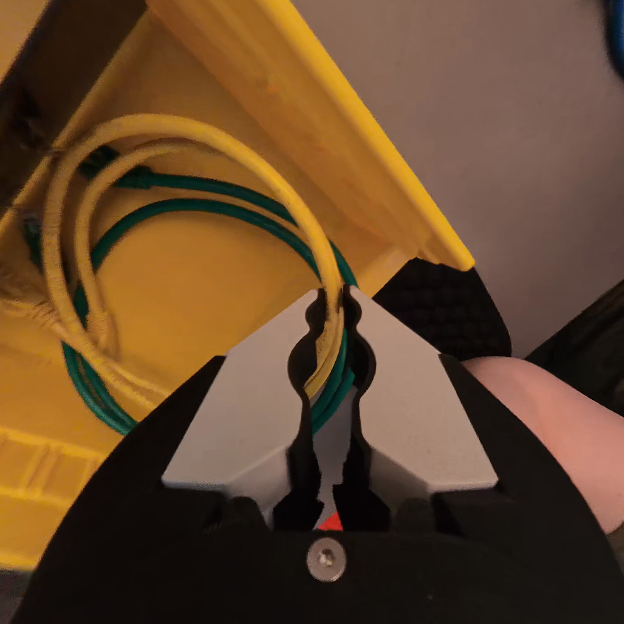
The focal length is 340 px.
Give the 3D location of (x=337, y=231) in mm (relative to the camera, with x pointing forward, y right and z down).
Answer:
(212, 17, -50)

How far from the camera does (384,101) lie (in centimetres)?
18.7

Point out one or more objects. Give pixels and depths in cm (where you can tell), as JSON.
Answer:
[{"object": "yellow bin", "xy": [176, 275], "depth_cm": 20.3}, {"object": "worktop", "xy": [503, 90], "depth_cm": 19.8}, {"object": "looped yellow cord", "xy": [176, 125]}]

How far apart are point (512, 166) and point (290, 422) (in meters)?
0.24

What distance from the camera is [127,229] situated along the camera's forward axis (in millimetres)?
181

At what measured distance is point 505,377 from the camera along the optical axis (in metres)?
0.26

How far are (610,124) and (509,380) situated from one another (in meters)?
0.19

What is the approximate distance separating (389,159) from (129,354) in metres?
0.19

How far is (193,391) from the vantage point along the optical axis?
8.7cm

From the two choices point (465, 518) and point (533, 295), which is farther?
point (533, 295)

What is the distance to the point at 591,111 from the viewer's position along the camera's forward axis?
218 millimetres

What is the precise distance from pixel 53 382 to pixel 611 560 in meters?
0.25

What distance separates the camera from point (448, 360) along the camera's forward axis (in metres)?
0.09

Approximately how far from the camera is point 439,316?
0.813 ft

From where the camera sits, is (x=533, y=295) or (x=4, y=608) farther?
(x=4, y=608)

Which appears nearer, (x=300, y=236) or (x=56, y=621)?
(x=56, y=621)

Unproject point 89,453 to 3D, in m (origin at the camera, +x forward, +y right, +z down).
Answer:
(0.191, -0.118, 0.076)

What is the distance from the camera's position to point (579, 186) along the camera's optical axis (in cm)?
24.4
